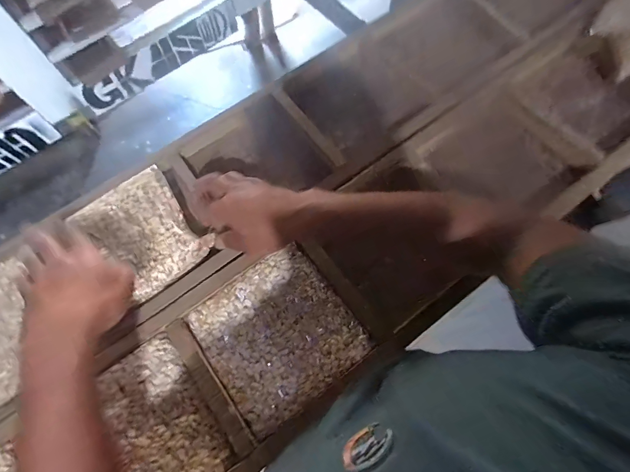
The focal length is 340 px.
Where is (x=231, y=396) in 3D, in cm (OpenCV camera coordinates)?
(-9.7, 18.7, 39.6)

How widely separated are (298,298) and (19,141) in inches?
72.02

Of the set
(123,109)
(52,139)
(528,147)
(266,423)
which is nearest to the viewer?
(266,423)

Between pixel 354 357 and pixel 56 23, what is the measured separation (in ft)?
5.632

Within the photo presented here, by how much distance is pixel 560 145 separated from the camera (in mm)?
495

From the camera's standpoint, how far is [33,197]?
179.9 centimetres

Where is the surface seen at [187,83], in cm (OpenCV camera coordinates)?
(-73.8, -88.1, 197.0)

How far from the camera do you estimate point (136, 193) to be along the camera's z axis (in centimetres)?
47.4

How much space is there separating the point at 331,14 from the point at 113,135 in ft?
4.332

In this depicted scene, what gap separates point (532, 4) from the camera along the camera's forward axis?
716 millimetres

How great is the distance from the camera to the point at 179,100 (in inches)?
77.77

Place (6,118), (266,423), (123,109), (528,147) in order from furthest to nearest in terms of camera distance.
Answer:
(123,109) → (6,118) → (528,147) → (266,423)

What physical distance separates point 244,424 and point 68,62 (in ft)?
5.690

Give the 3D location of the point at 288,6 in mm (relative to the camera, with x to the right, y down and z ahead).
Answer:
(-172, -1477, 2187)

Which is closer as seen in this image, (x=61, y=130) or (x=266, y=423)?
(x=266, y=423)

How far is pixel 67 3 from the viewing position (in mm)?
1307

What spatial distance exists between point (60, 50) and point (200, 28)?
0.635 metres

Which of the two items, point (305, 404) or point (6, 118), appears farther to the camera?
point (6, 118)

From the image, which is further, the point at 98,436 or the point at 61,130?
the point at 61,130

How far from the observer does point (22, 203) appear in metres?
1.781

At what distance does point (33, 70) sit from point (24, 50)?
3.19 inches

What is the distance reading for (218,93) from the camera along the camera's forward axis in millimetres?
2078

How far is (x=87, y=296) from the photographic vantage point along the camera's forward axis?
30.2 cm
